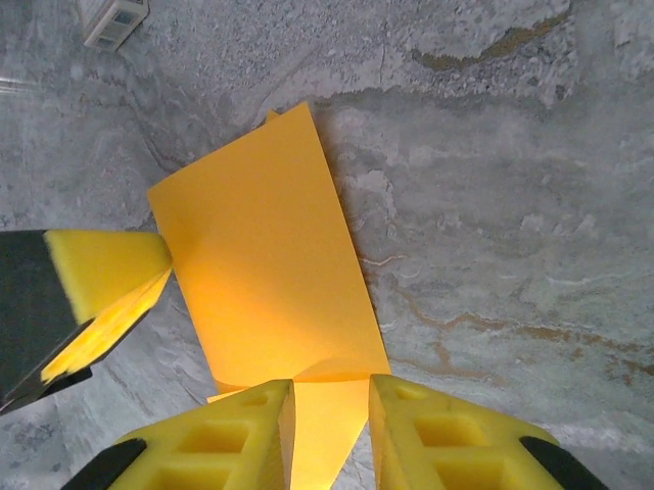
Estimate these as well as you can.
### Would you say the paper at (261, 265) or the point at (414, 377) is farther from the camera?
paper at (261, 265)

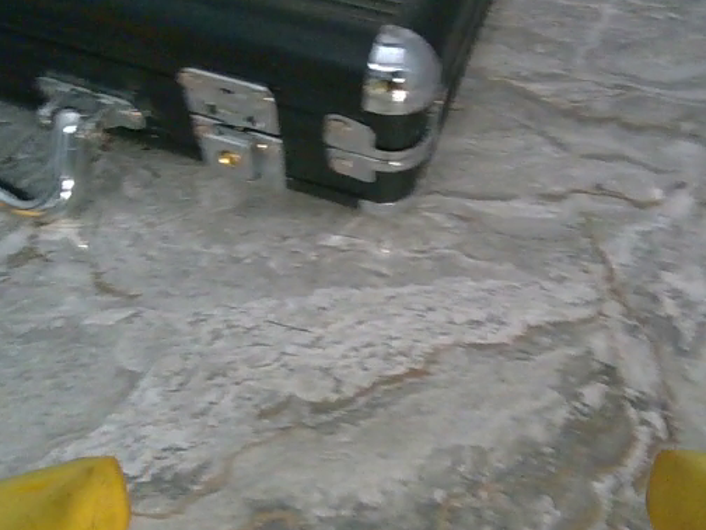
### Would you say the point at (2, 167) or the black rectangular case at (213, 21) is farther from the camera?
point at (2, 167)

